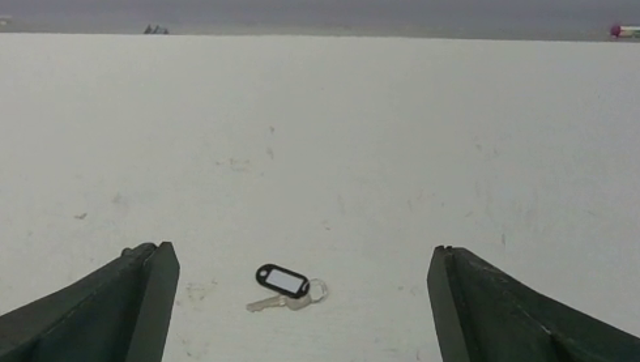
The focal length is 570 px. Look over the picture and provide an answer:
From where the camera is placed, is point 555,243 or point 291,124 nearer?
point 555,243

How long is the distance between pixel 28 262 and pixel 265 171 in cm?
23.4

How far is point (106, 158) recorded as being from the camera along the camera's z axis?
58.5 cm

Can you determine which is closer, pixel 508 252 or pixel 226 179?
pixel 508 252

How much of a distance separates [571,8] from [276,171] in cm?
40.5

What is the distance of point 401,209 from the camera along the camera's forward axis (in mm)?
516

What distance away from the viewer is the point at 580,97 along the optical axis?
1.929 ft

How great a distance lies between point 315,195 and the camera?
534 mm

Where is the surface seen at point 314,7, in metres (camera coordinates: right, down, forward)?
(-0.008, -0.217, 0.710)

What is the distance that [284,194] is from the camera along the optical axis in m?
0.538

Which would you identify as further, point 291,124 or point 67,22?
point 67,22

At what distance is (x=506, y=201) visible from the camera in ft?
1.681

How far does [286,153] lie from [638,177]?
0.329m

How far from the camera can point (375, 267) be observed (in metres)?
0.481

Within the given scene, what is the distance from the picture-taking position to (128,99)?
25.31 inches

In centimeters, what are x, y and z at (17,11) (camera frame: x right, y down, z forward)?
(-42.1, -23.6, 77.8)

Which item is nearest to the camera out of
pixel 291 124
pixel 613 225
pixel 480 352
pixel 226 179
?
pixel 480 352

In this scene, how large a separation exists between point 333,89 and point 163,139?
19.1cm

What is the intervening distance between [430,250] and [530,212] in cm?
9.9

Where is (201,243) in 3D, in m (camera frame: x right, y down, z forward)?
(-0.106, 0.056, 0.509)

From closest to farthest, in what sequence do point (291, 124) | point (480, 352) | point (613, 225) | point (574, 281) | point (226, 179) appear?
point (480, 352)
point (574, 281)
point (613, 225)
point (226, 179)
point (291, 124)

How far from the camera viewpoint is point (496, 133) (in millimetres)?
566

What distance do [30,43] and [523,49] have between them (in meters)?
0.612
